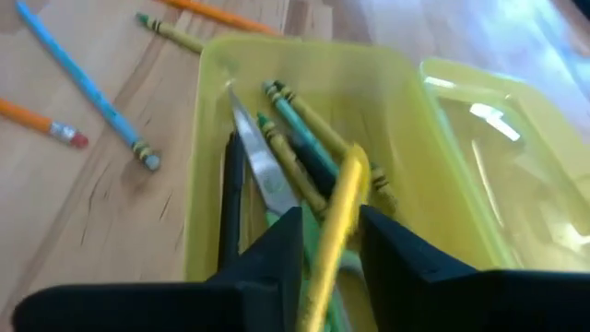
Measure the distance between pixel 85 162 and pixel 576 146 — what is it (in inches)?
14.75

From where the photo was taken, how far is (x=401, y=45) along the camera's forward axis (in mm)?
295

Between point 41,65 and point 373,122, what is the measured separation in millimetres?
233

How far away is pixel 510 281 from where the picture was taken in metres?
0.04

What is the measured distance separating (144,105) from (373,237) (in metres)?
0.18

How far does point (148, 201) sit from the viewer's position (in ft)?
0.54

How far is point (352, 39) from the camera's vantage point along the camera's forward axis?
0.28m

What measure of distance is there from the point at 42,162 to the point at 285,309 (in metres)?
0.17

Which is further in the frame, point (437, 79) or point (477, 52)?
point (477, 52)

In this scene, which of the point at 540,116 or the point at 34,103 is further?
the point at 540,116

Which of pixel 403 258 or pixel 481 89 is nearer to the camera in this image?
pixel 403 258

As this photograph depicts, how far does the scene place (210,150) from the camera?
0.19 meters

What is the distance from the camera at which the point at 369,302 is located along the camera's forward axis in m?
0.15

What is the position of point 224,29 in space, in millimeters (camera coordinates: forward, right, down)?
(257, -65, -119)

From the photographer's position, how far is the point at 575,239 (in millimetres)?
203

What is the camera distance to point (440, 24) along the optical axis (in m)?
0.34

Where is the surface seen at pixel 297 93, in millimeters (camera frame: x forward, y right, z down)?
(226, -2, -56)
